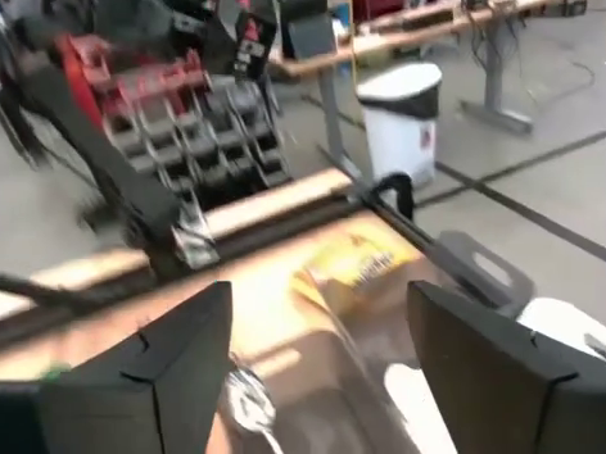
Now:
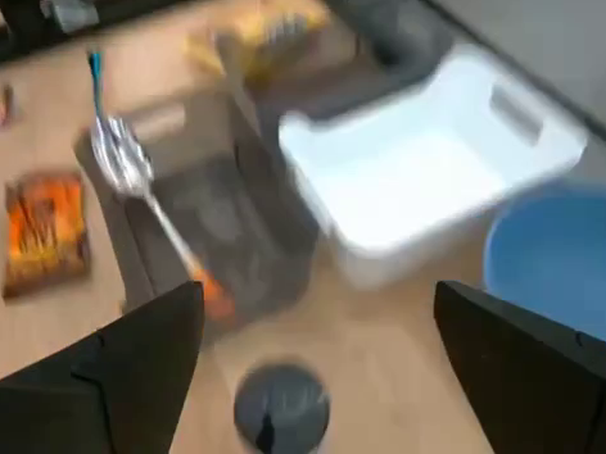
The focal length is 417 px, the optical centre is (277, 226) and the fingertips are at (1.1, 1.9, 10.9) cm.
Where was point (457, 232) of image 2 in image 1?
out of view
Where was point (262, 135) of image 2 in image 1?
[367, 373]
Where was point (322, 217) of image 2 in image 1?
out of view
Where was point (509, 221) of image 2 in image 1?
out of view
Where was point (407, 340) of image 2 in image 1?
out of view
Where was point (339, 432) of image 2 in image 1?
out of view
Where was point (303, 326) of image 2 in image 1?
out of view
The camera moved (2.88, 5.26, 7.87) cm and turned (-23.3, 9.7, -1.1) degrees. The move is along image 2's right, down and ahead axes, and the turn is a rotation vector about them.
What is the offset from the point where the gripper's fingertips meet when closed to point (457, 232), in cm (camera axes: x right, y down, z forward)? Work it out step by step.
Match in image 1: out of view, so can't triangulate
Depth ≈ 30.0 cm
Right of the camera = (x − centre x) × depth / focal length = (457 − 277) × 30.0 / 417 = 12.9 cm
Down from the camera = (y − centre y) × depth / focal length = (232 − 226) × 30.0 / 417 = 0.4 cm
From the fingertips = (right, down, depth) − fingertips = (12.9, 0.4, 30.0) − (1.1, 1.9, 10.9) = (11.8, -1.5, 19.1) cm
Between the fingers? no
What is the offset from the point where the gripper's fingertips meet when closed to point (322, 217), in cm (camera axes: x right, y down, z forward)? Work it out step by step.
Match in image 1: out of view, so can't triangulate
Depth ≈ 29.4 cm
Right of the camera = (x − centre x) × depth / focal length = (322 − 277) × 29.4 / 417 = 3.2 cm
Down from the camera = (y − centre y) × depth / focal length = (217 − 226) × 29.4 / 417 = -0.6 cm
From the fingertips = (right, down, depth) − fingertips = (3.2, -0.6, 29.4) − (1.1, 1.9, 10.9) = (2.1, -2.5, 18.5) cm
Between the fingers? no
